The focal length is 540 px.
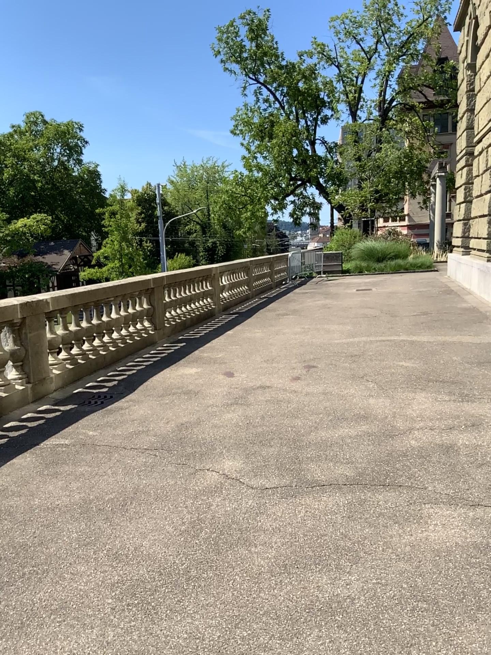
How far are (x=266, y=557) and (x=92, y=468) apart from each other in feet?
5.42

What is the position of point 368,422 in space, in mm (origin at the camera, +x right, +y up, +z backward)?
(985, -810, -4328)

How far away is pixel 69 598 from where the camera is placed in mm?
2375

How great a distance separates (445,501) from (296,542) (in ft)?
2.94

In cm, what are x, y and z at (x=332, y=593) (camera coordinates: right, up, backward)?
(37, -115, -229)

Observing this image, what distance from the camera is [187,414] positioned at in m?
4.98

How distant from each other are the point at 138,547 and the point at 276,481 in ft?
3.26

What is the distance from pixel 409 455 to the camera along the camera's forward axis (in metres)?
3.62

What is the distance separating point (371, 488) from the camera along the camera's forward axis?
3.19m

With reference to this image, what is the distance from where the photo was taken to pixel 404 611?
2146mm

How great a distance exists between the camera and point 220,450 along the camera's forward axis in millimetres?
3984

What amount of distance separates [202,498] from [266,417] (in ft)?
5.17

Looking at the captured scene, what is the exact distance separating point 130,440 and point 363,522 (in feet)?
7.01

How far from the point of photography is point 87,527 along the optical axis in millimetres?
2967

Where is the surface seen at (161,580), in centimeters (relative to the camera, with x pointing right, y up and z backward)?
(-38, -118, -246)

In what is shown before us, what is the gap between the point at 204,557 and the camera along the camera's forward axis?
2613 millimetres

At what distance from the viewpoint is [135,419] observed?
4953 mm
